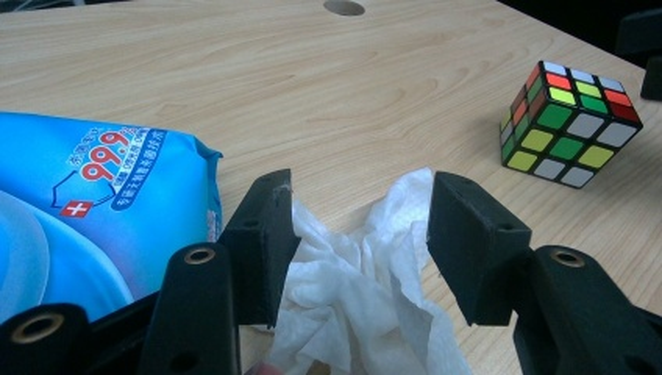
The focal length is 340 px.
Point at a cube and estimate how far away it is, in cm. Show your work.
Position in the image: (570, 121)
Edges: (554, 180), (586, 73)
Span in the image = √((586 − 554)² + (180 − 73)²) = 112 px
Real span ≈ 7.3 cm
Depth = focal length × real span / span in the image = 340 × 7.3 / 112 = 22.2 cm
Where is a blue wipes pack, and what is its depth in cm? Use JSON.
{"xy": [111, 199], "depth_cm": 10.5}
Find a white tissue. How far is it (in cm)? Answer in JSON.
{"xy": [361, 324], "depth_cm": 12.5}
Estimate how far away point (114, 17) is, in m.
0.315
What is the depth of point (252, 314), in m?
0.073
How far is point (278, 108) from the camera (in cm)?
25.2
